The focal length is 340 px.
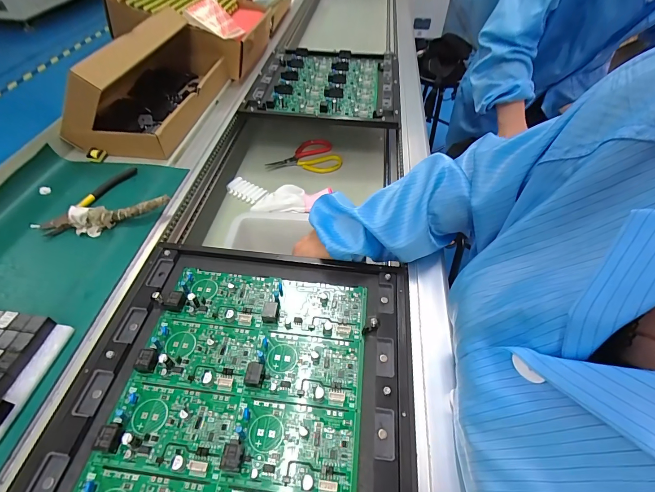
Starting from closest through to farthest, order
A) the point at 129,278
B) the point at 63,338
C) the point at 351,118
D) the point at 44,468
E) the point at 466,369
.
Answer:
the point at 466,369, the point at 44,468, the point at 63,338, the point at 129,278, the point at 351,118

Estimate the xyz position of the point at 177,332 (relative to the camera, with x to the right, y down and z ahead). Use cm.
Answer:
(-16.4, 9.5, 36.5)

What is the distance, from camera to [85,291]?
385 millimetres

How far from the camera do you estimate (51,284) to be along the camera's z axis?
0.391 metres

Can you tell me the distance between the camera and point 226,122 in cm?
62.4

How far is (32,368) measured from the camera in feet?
1.046

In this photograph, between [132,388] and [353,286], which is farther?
[353,286]

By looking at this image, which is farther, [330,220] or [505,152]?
[330,220]

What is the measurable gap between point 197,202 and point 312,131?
0.306 meters

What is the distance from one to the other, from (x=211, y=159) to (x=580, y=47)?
0.789m

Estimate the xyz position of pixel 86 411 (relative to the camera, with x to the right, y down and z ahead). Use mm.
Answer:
(-221, 152, 307)

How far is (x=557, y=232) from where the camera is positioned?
22.4cm

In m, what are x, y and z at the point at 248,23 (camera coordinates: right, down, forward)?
(-0.198, -0.560, 0.844)

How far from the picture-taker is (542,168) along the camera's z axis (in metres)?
0.252

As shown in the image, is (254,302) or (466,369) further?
(254,302)

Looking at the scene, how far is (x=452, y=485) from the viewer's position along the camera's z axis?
27.2 centimetres

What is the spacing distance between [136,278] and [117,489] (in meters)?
0.211

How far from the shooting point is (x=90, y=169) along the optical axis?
0.523m

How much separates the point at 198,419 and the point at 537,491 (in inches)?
10.58

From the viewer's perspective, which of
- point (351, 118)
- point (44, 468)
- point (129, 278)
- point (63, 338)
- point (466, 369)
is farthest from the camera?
point (351, 118)

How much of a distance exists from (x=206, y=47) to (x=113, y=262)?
499mm

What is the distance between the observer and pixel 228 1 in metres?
0.764

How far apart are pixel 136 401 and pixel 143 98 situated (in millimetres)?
558
